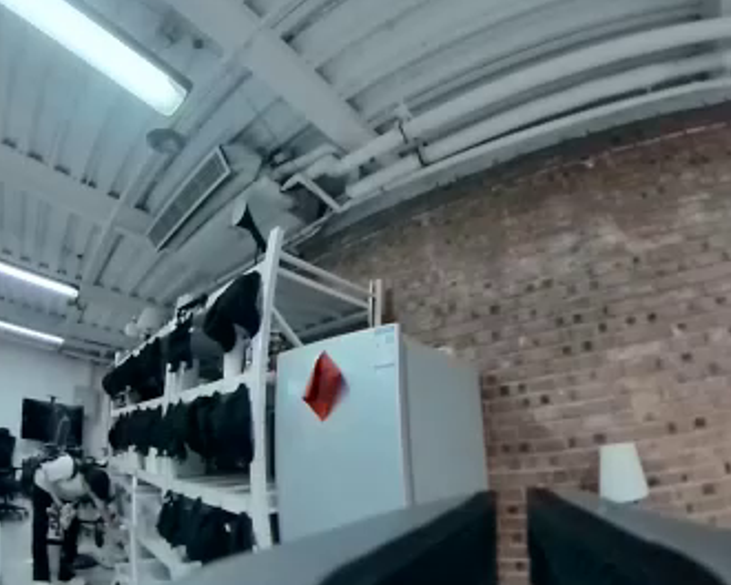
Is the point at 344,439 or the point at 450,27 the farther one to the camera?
the point at 450,27

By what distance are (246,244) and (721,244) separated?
2737mm

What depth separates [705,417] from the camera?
25.65 inches

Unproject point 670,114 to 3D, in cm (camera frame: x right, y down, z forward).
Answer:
(127.6, -88.6, 101.0)

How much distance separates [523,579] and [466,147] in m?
1.843

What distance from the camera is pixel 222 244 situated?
8.322 feet

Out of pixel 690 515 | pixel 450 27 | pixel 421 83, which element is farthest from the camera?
pixel 421 83

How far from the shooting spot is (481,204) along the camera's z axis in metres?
1.547

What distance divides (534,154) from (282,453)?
5.390 feet

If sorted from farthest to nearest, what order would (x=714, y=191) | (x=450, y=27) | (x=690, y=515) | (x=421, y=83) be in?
(x=421, y=83), (x=450, y=27), (x=714, y=191), (x=690, y=515)

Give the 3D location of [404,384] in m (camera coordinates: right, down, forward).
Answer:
(0.091, 0.235, 0.849)

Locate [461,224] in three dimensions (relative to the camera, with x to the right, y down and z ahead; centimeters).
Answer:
(45.2, -33.9, 158.8)

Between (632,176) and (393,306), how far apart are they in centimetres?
128.4

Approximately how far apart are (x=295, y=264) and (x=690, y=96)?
1.939 m

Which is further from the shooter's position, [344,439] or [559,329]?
[559,329]

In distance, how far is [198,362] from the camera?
175.6cm

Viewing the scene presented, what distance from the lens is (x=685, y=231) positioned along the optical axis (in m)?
0.860

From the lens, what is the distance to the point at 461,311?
56.59 inches

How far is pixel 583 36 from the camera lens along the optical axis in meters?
1.142

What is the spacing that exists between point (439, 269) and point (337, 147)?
84.7 cm

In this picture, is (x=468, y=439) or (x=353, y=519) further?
(x=468, y=439)

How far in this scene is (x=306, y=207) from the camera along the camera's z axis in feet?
7.018

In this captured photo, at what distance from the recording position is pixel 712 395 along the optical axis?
0.656m
